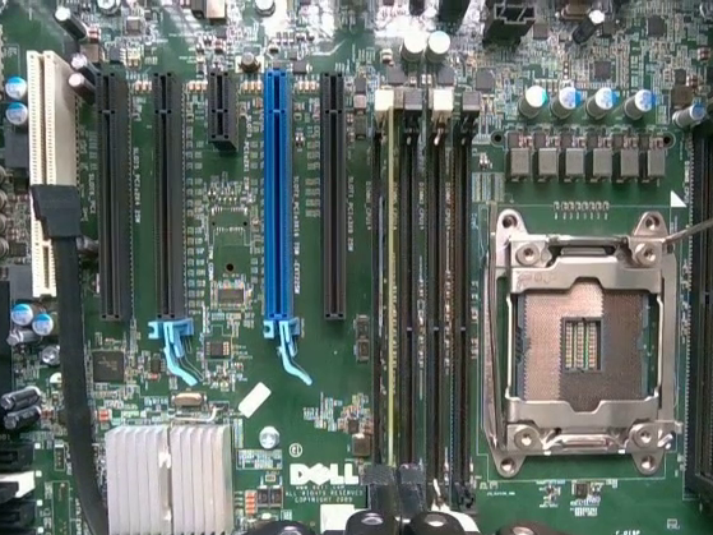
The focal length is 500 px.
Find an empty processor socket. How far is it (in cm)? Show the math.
Location: (582, 339)
Edge pixels: (577, 237), (581, 454)
Size in the image = √((581 − 577)² + (454 − 237)²) = 217 px
Actual size ≈ 8.3 cm
Depth = focal length × actual size / size in the image = 500 × 8.3 / 217 = 19.1 cm
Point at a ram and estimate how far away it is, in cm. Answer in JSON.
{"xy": [390, 276], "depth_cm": 19.0}
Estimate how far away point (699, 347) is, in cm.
19.3
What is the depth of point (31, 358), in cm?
19.1
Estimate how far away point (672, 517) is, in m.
0.199
